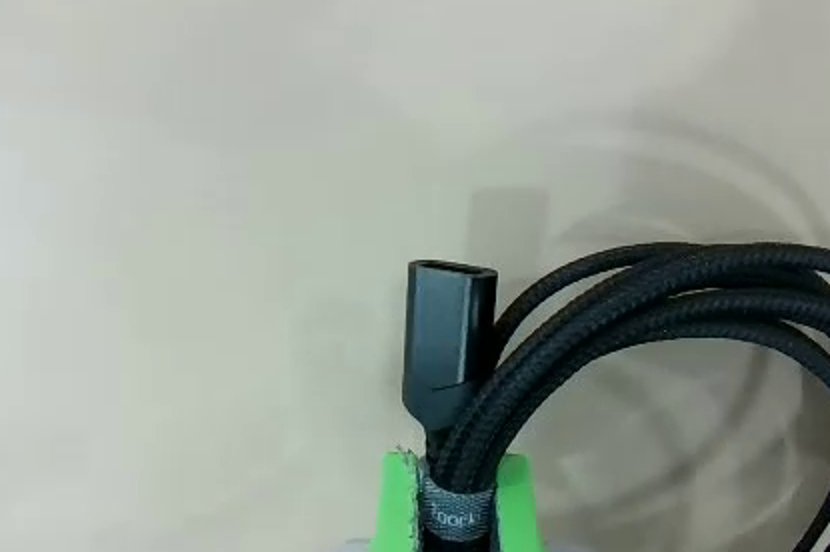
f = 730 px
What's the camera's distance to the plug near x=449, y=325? Roughly 13 cm
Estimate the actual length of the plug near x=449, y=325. Roughly 3 cm
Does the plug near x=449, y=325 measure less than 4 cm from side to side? Yes
